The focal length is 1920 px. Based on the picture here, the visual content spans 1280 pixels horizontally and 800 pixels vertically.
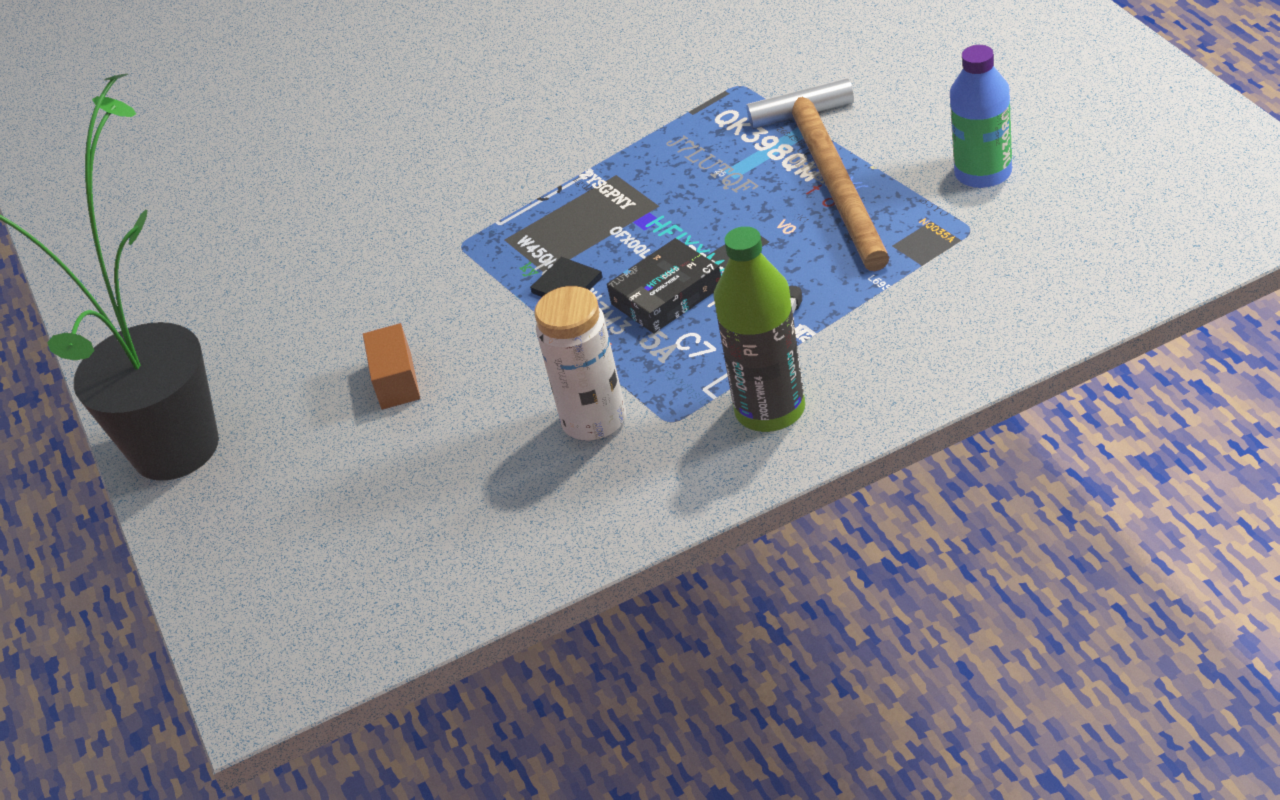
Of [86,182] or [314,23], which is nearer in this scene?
[86,182]

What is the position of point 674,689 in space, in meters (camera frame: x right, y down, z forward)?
(0.045, 0.375, 2.482)

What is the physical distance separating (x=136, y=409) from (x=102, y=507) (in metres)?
1.278

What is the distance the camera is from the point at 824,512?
266.0 cm

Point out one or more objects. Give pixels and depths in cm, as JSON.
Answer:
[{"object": "jar", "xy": [579, 363], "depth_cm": 165.1}, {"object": "block", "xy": [391, 366], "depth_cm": 178.1}]

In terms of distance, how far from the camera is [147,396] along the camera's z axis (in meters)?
1.701

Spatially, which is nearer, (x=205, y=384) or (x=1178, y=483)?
(x=205, y=384)

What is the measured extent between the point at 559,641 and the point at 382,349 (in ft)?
2.840

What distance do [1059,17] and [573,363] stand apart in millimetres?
767

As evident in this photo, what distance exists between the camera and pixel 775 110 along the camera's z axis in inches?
78.83

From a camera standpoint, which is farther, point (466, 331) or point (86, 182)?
point (466, 331)

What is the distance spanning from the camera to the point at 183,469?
5.809 feet

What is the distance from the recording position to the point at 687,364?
5.824 ft

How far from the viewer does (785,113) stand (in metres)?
2.005

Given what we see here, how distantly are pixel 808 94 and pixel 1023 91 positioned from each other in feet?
0.731

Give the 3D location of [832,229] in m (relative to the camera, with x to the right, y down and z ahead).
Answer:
(0.189, -0.167, 1.881)

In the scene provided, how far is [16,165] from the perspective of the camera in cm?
220.0

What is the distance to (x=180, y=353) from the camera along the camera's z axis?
1.737 metres
